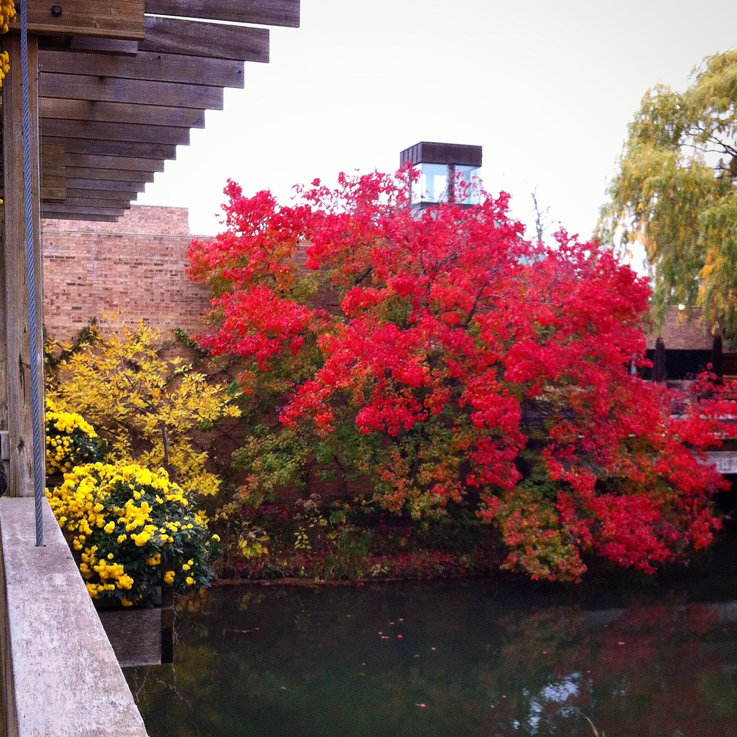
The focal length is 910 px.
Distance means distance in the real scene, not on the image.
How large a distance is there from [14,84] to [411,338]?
7466mm

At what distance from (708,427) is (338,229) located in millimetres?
5529

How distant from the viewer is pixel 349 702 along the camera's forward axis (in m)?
8.48

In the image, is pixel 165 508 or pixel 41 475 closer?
pixel 41 475

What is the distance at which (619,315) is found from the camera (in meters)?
11.4

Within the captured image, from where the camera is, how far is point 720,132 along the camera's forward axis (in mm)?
16297

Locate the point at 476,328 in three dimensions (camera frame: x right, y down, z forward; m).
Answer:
(1.37, -0.50, 11.55)

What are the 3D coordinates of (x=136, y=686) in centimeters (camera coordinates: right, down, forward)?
(-215, 294, 843)

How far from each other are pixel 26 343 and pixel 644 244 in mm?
14235

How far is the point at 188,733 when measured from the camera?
772 cm

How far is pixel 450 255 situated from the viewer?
11383mm

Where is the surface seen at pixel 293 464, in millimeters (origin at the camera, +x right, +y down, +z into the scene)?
(-985, 1250, 11938)

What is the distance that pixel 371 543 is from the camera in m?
12.5

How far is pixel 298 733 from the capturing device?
774 centimetres

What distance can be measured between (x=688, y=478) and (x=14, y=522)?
10162 mm

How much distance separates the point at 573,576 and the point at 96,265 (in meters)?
7.62

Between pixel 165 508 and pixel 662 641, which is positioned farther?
pixel 662 641

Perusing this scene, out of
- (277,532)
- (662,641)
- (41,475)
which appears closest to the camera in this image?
(41,475)

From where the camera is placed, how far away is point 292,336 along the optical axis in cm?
1193

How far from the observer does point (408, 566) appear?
482 inches

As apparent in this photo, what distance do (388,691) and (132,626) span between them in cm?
449

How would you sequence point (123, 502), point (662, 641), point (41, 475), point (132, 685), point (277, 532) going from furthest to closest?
point (277, 532) → point (662, 641) → point (132, 685) → point (123, 502) → point (41, 475)

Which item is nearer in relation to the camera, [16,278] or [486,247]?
[16,278]
